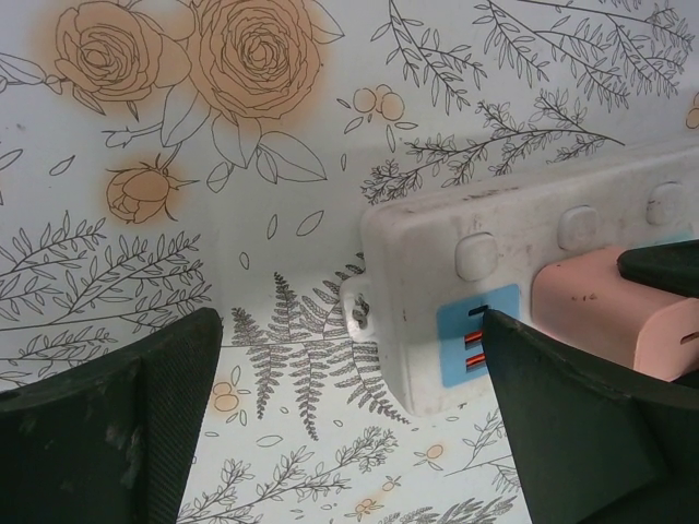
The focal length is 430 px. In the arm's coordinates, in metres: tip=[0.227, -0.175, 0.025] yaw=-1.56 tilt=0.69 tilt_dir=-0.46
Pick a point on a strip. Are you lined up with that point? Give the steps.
Strip: pixel (437, 295)
Where the gripper would land if it went straight down: (333, 299)
Gap right in the picture ≈ 0.026 m
Gap up in the picture ≈ 0.010 m
Picture right, in the arm's axes = (cos(yaw), sin(yaw)) = (cos(-1.56), sin(-1.56)) = (0.011, -1.000)
Picture up, in the arm's axes = (-sin(yaw), cos(yaw)) = (1.000, 0.011)
Move = gap right × picture right + gap up × picture up = 0.026 × (0.011, -1.000) + 0.010 × (1.000, 0.011) = (0.010, -0.026) m
New position = tip + move = (0.227, -0.175) + (0.010, -0.026) = (0.237, -0.201) m
Distance to move = √(0.010² + (-0.026)²) = 0.028 m
Lined up (within 0.02 m)? 0.028 ≥ 0.02, so no
